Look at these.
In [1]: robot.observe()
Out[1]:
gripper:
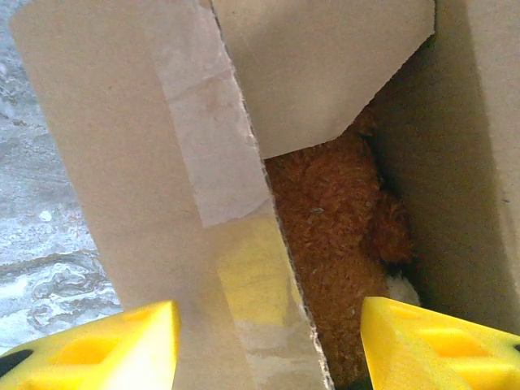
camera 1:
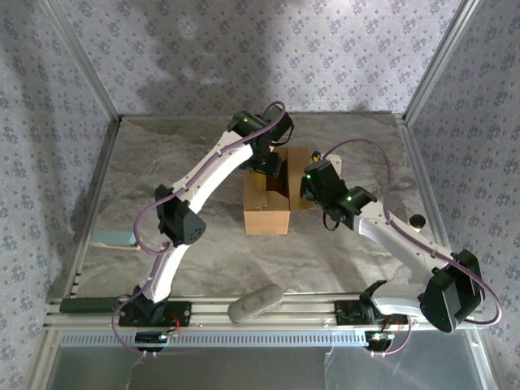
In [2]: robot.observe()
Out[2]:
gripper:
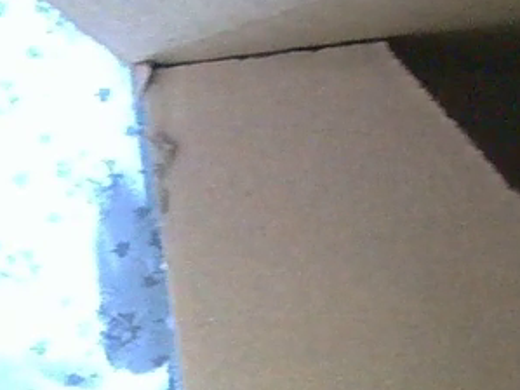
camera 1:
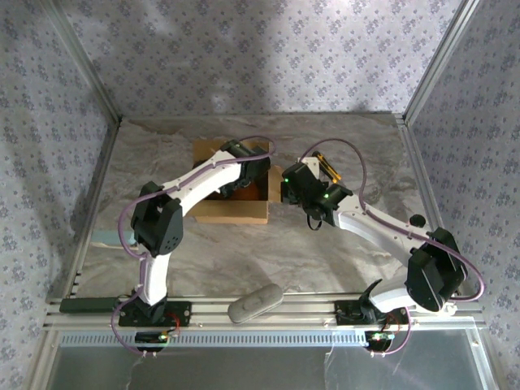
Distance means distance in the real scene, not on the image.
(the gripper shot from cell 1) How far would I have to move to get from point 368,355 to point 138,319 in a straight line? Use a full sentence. Point 138,319 lies at a distance from point 368,355 of about 62 mm.
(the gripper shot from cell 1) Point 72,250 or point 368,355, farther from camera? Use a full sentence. Of the pair point 72,250 and point 368,355, the one farther out is point 72,250.
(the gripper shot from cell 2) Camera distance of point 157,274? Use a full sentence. The camera is separated from point 157,274 by 557 mm.
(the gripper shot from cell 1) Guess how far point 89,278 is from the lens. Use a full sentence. Looking through the camera, point 89,278 is about 290 mm away.
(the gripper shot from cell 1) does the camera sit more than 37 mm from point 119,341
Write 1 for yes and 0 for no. 1
